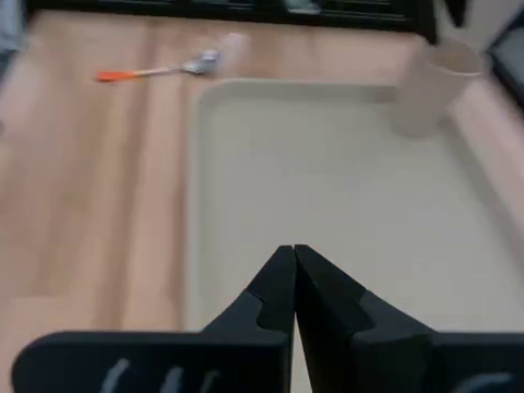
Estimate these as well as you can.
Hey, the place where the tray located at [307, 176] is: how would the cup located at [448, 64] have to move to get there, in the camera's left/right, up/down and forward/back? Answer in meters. 0.165 to the left, 0.130 down and 0.012 back
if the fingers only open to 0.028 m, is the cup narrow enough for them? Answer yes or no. no
